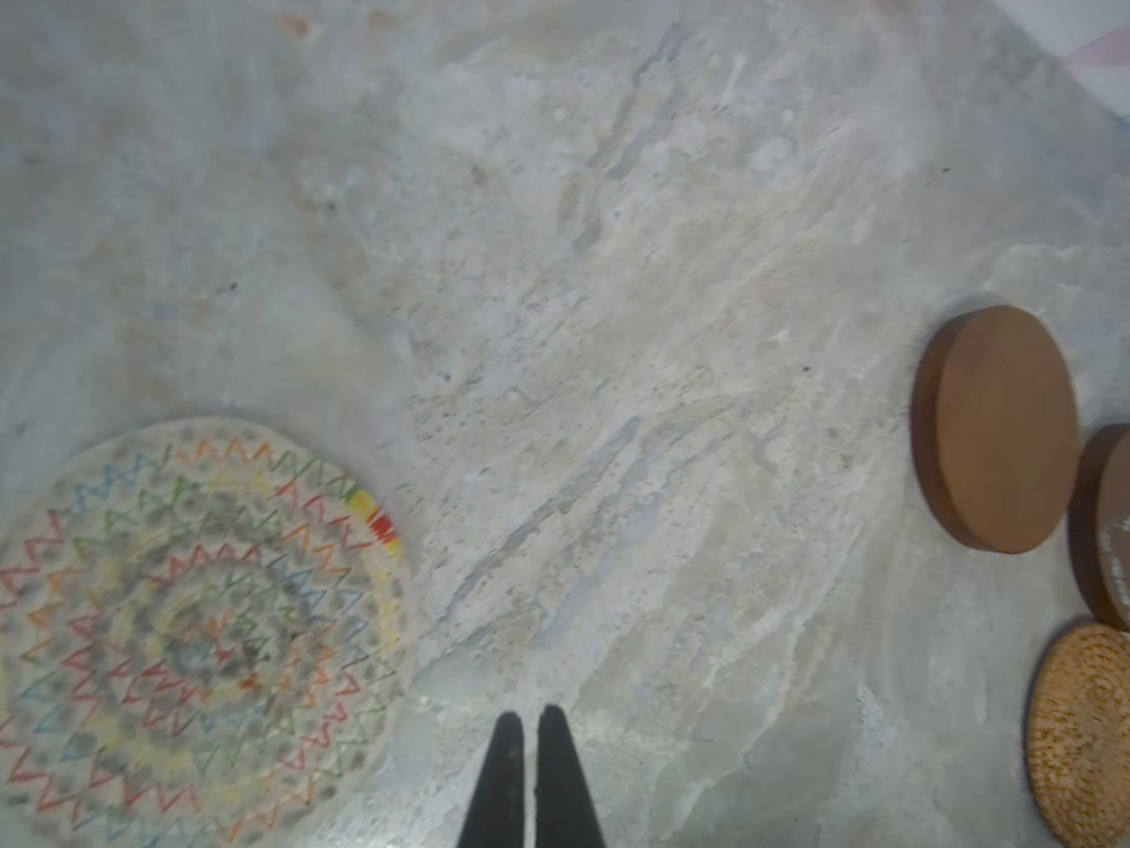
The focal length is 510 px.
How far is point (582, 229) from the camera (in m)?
0.179
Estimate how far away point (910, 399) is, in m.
0.233
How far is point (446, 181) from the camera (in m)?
0.163
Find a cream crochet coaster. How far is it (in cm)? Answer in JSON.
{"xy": [183, 642], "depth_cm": 13.1}
